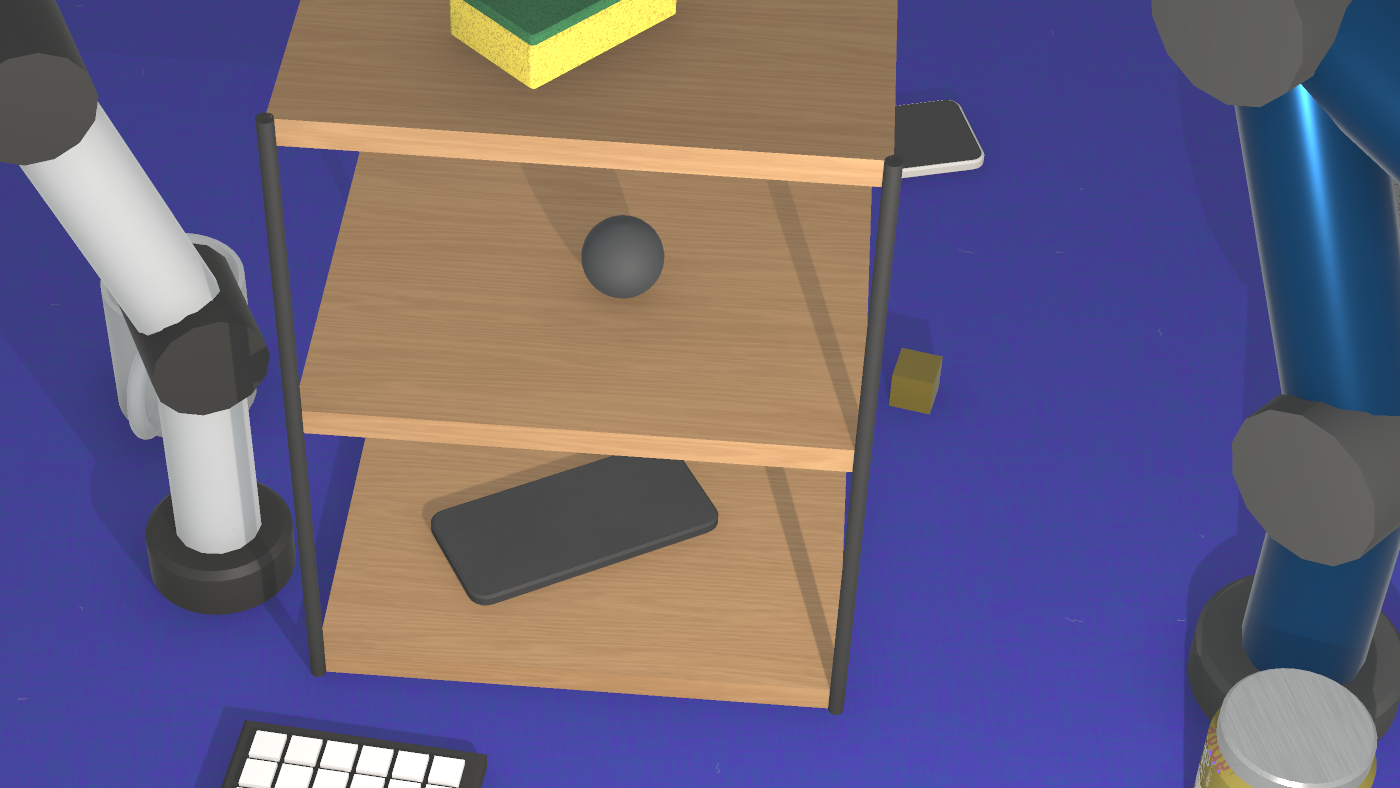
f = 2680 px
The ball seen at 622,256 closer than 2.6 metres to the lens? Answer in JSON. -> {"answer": true}
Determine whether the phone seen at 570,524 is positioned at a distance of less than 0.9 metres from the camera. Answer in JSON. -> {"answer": false}
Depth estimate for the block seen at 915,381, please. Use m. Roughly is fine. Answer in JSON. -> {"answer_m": 1.6}
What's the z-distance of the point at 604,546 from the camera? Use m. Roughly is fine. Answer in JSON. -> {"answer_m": 1.5}
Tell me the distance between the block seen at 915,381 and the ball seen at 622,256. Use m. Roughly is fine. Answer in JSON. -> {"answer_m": 0.3}
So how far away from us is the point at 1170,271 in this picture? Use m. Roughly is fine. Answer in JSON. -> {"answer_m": 1.7}
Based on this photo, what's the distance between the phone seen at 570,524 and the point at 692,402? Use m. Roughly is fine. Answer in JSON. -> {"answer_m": 0.2}
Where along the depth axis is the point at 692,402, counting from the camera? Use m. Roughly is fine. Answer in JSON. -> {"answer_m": 1.3}
